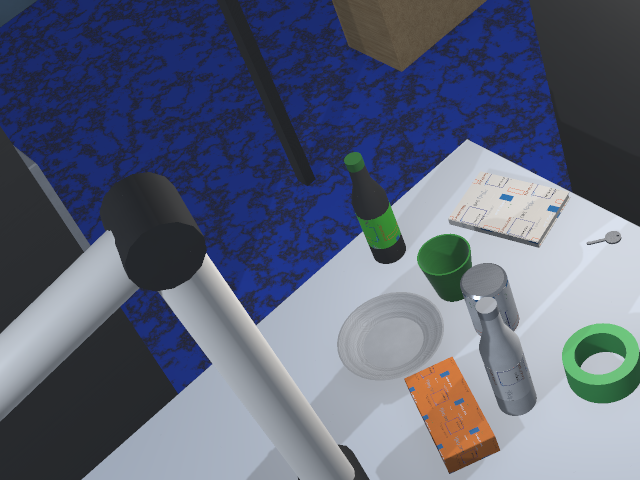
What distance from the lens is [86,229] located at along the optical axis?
365.9cm

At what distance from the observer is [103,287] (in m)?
1.272

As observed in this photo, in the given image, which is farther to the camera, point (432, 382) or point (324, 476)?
point (432, 382)

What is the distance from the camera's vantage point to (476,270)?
1901 millimetres

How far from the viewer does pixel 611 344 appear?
72.44 inches

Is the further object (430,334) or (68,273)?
(430,334)

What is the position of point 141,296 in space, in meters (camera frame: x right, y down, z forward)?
(-0.497, 0.157, 3.391)

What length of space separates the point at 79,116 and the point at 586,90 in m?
2.208

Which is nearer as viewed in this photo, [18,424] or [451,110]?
[18,424]

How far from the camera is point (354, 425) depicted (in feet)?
6.269

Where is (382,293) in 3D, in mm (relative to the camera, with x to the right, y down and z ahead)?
(107, 91, 2078)

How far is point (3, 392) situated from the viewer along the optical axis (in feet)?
4.245

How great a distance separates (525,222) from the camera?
2.068m

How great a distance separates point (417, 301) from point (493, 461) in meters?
0.331

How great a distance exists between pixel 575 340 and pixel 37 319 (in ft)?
2.882

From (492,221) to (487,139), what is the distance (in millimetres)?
1334

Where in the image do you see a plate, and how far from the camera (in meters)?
[390,336], 2.004 meters

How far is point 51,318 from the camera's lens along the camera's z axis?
4.193 ft
